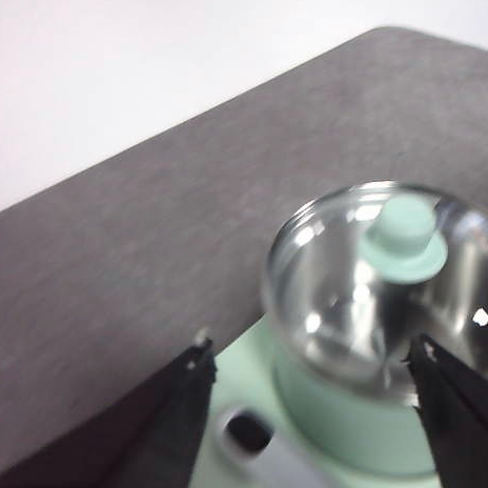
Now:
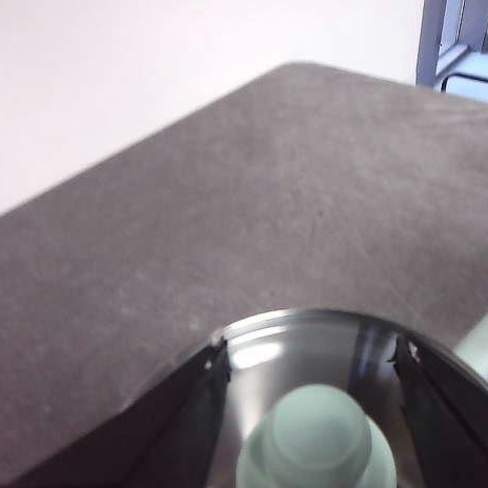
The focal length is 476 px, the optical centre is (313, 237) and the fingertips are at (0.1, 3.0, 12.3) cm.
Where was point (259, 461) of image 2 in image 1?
[372, 237]
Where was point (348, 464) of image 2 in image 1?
[423, 235]
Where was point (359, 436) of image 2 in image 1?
[430, 225]
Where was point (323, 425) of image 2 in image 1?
[412, 216]
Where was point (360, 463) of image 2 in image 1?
[428, 237]
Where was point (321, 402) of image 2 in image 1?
[411, 207]
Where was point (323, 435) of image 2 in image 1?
[412, 220]
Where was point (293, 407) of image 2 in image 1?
[396, 206]
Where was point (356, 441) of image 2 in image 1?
[428, 226]
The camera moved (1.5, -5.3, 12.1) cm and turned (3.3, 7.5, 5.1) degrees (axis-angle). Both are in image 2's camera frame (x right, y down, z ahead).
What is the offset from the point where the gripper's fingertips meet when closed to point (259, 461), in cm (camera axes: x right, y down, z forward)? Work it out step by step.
Match in image 1: (372, 237)
Lens distortion: small
With the camera's turn undone = (372, 237) rotated by (-3.3, -7.5, -5.1) degrees = (310, 262)
Shift in y = 262 - 461 = -199 px
Pixels from centre = 262 - 237 = 25 px
Depth = (focal length * move down - pixels from centre * move ahead) / shift = (476 * (-5.3) - 25 * 12.1) / (-199) = (-2522.8 - 302.5) / (-199) = -2825.3 / (-199) = 14.2 cm
Right of the camera = (x - centre x) * depth / focal length = (259 - 313) * 14.2 / 476 = -1.6 cm
Down from the camera = (y - centre y) * depth / focal length = (461 - 237) * 14.2 / 476 = 6.7 cm
Offset = (right, down, depth) - fingertips = (-1.6, 6.7, 14.2) - (0.1, 3.0, 12.3) = (-1.7, 3.7, 1.9) cm
Would closing now pinch that exact spot? no
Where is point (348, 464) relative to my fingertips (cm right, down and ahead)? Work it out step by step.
Match in image 1: (423, 235)
Lens distortion: small
With the camera's turn undone = (423, 235) rotated by (-3.3, -7.5, -5.1) degrees = (360, 255)
Shift in y = 255 - 464 = -209 px
Pixels from centre = 255 - 237 = 18 px
Depth = (focal length * move down - pixels from centre * move ahead) / shift = (476 * (-5.3) - 18 * 12.1) / (-209) = (-2522.8 - 217.8) / (-209) = -2740.6 / (-209) = 13.1 cm
Right of the camera = (x - centre x) * depth / focal length = (348 - 313) * 13.1 / 476 = 1.0 cm
Down from the camera = (y - centre y) * depth / focal length = (464 - 237) * 13.1 / 476 = 6.2 cm
Offset = (right, down, depth) - fingertips = (1.0, 6.2, 13.1) - (0.1, 3.0, 12.3) = (0.9, 3.2, 0.8) cm
Would closing now pinch that exact spot? no
